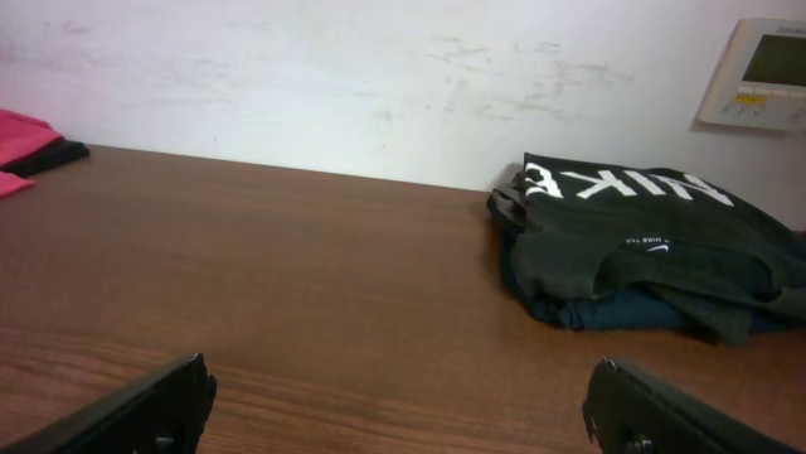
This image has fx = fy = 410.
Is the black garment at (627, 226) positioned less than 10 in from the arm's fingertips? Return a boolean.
False

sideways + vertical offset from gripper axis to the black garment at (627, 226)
8.6 in to the right, then 3.6 in down

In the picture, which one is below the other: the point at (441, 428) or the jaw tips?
The point at (441, 428)

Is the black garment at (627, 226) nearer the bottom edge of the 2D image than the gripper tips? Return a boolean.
False

